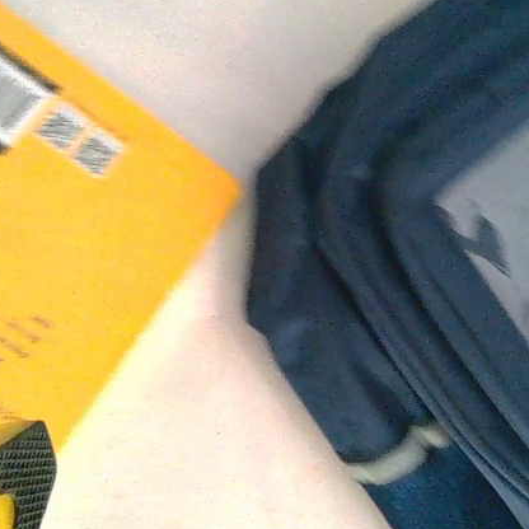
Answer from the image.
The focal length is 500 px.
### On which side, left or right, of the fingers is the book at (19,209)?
left

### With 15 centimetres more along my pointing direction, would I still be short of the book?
no

